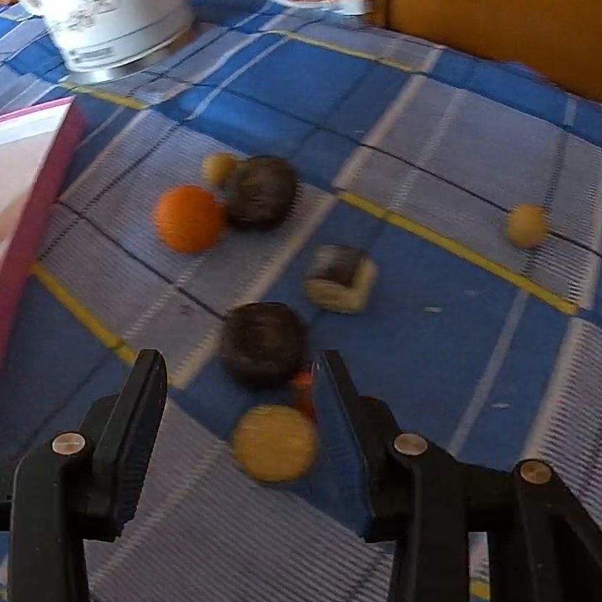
To separate the small pale fruit at column 529, row 224 from the white electric kettle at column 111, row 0 by inserting the gripper between them, on which side of the white electric kettle does it enter in the image, right or left?

right

Between the white electric kettle and the small pale fruit at column 529, row 224, which would min() with key set to pixel x return, the small pale fruit at column 529, row 224 or the white electric kettle?

the white electric kettle

Which wording, farther from or closer to, turns 'the small pale fruit at column 529, row 224 is ___ the lens than the white electric kettle' into an incorrect statement?

farther from

Suppose you tipped the photo onto its side so its top edge faced right. Which of the white electric kettle or the dark round fruit at column 265, row 336 would sit nearer the left edge?

the dark round fruit

